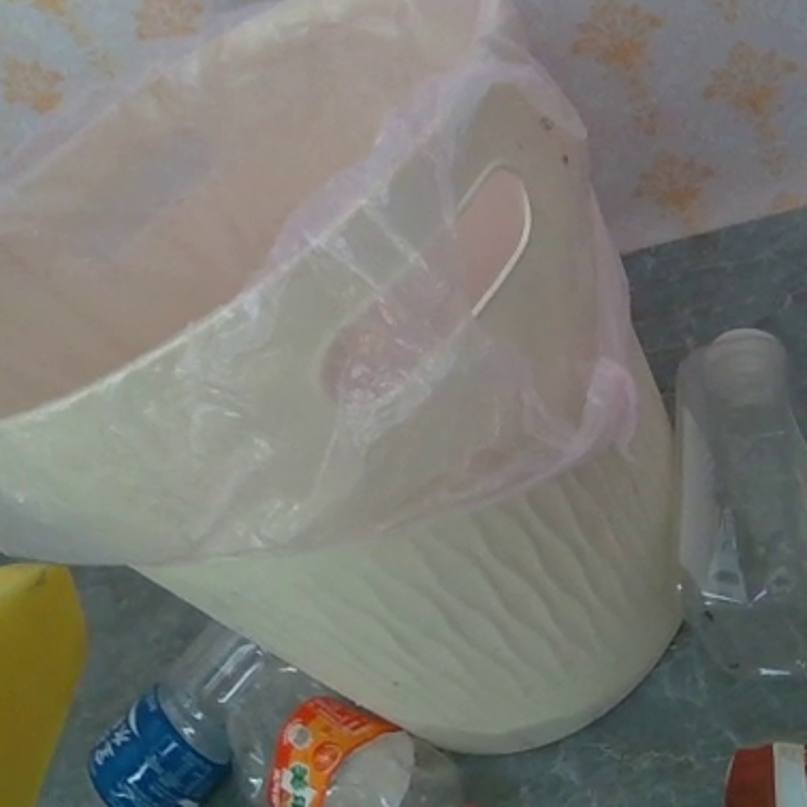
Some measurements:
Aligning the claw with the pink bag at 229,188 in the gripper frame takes 6 inches to the left and 3 inches down.
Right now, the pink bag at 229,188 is 15 inches from the gripper tips.
